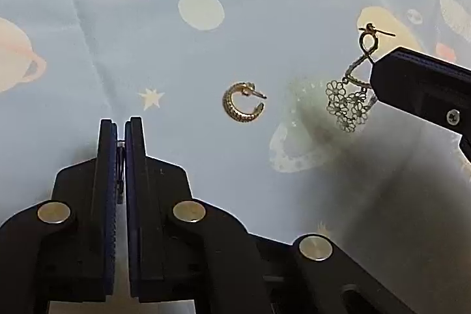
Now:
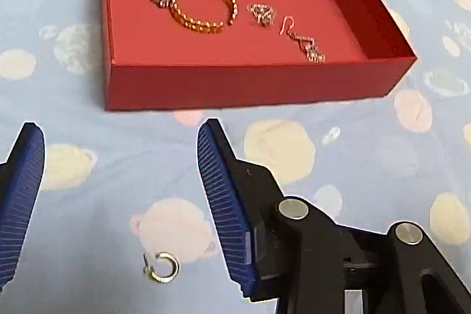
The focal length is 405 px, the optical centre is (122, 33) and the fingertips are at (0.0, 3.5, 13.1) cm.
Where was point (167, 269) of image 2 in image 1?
out of view
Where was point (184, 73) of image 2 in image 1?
out of view
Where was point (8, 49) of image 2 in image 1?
out of view
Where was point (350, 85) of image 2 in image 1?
out of view
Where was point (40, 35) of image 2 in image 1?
out of view
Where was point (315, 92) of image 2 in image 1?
out of view
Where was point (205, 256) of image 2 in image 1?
[25, 81]
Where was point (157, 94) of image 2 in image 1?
out of view
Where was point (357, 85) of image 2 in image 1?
out of view
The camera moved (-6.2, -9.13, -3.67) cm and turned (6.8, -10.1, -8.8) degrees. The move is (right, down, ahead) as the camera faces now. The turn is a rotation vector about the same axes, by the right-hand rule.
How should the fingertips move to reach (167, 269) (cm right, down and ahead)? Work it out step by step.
In image 1: out of view, so can't triangulate
Depth by eye: about 19.5 cm
Right of the camera: about 2.4 cm
Down from the camera: about 13.0 cm
From the fingertips = (right, down, depth) - fingertips = (2.4, 13.0, 19.5) - (0.0, 3.5, 13.1) = (2.4, 9.5, 6.4) cm
Between the fingers? no
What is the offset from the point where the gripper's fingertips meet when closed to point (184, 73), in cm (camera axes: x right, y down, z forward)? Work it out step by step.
In image 1: out of view, so can't triangulate
Depth by eye: about 23.7 cm
Right of the camera = (x - centre x) * depth / focal length = (184 - 122) * 23.7 / 405 = 3.6 cm
Down from the camera = (y - centre y) * depth / focal length = (73 - 33) * 23.7 / 405 = 2.3 cm
From the fingertips = (right, down, depth) - fingertips = (3.6, 2.3, 23.7) - (0.0, 3.5, 13.1) = (3.6, -1.2, 10.6) cm
Between the fingers? no
